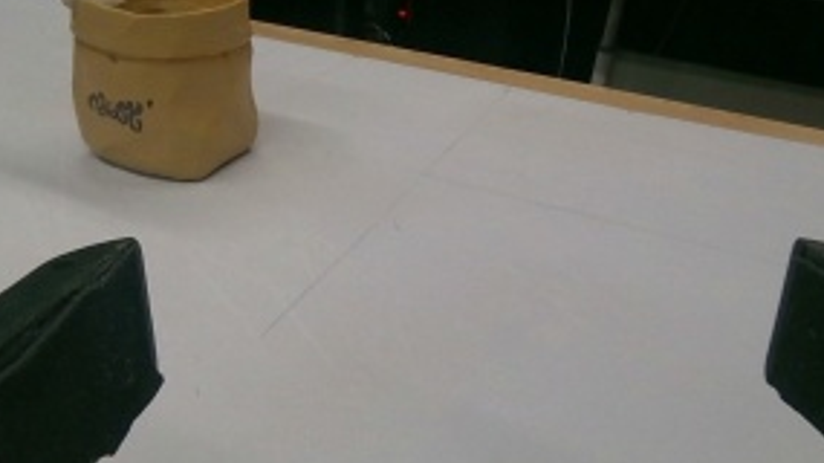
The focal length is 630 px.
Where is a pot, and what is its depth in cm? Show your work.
Position in the image: (163, 76)
Opposite edges: (73, 81), (249, 75)
Size in pixels = √((249 - 73)² + (81 - 75)²) = 176 px
Real size ≈ 7.9 cm
Distance = focal length × real size / size in pixels = 630 × 7.9 / 176 = 28.3 cm
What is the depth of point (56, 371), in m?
0.066
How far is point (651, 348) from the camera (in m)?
0.212
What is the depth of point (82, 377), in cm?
7.1
